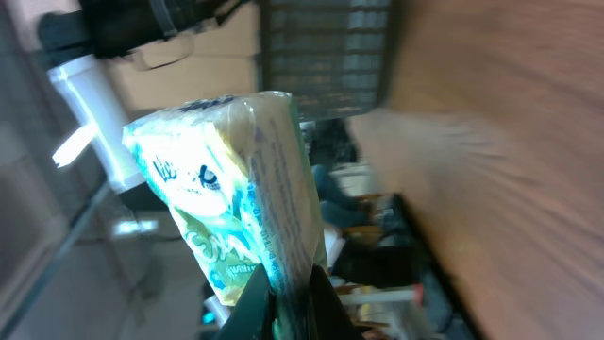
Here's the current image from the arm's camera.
Q1. Give the depth of the spot at (x=417, y=234) relative to the camera.
A1. 0.53 m

Q2. Tell me the distance from the viewpoint to the spot at (x=91, y=51).
A2. 0.39 m

Q3. The spot at (x=506, y=207) or the spot at (x=91, y=268): which one is nearer the camera?
A3. The spot at (x=506, y=207)

Q4. Assess if the spot at (x=31, y=120) is at a larger distance from the camera than the spot at (x=180, y=280). Reply YES or NO.
A4. NO

